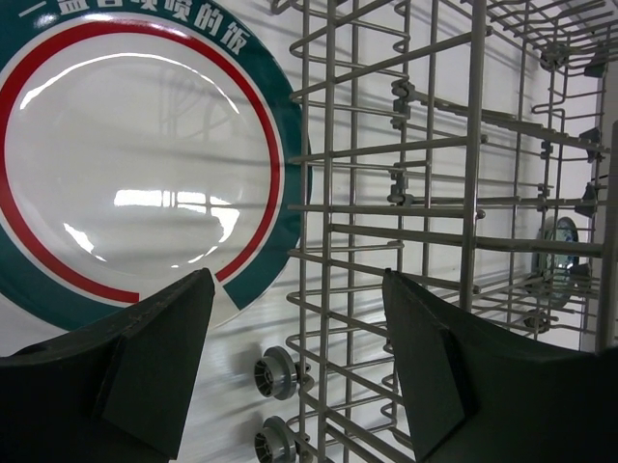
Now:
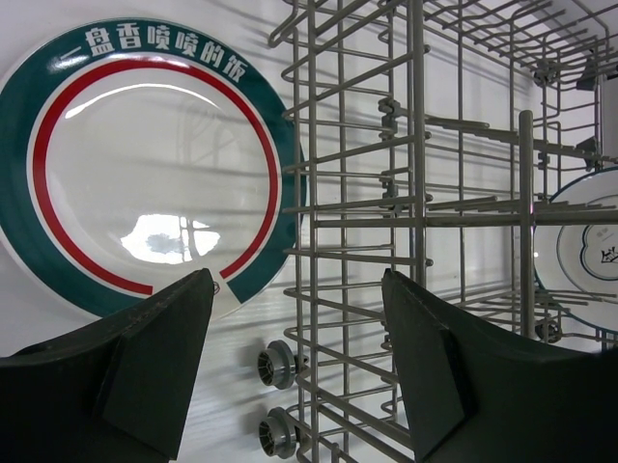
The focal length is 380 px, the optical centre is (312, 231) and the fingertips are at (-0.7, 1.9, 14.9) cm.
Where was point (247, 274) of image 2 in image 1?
[245, 276]
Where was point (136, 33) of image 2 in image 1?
out of view
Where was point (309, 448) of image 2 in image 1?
[309, 461]
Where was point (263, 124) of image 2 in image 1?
[264, 105]
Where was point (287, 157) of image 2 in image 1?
[291, 144]
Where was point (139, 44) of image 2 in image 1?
[120, 3]
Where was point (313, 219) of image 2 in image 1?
[327, 222]
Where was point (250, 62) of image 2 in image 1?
[252, 31]
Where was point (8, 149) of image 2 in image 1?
out of view
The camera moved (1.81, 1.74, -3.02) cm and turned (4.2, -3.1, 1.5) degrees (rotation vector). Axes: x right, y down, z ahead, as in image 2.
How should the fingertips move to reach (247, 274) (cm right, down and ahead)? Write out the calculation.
Match in image 1: (245, 276)
Lens distortion: small
With the camera's turn undone = (245, 276) rotated by (-4.2, 3.1, -1.5) degrees = (267, 306)
Disparity in y = 306 - 274 = 32 px
Pixels from centre = 306 - 231 = 75 px
Depth = (focal length * move down - pixels from centre * move ahead) / disparity = (380 * 1.74 - 75 * (-3.02)) / 32 = (661.2 - (-226.5)) / 32 = 887.7 / 32 = 27.7 cm
Right of the camera = (x - centre x) * depth / focal length = (247 - 312) * 27.7 / 380 = -4.7 cm
Down from the camera = (y - centre y) * depth / focal length = (274 - 231) * 27.7 / 380 = 3.1 cm
Offset = (right, down, depth) - fingertips = (-4.7, 3.1, 27.7) - (-0.7, 1.9, 14.9) = (-4.0, 1.2, 12.8) cm
Is that point where the fingertips would close? no
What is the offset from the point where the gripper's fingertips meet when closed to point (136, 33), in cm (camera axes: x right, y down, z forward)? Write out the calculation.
Match in image 1: out of view, so can't triangulate
Depth ~ 23.5 cm
Right of the camera ~ -11.0 cm
Down from the camera ~ -12.5 cm
Offset = (right, down, depth) - fingertips = (-11.0, -12.5, 23.5) - (-0.7, 1.9, 14.9) = (-10.3, -14.4, 8.6) cm
Is that point where the fingertips would close? no
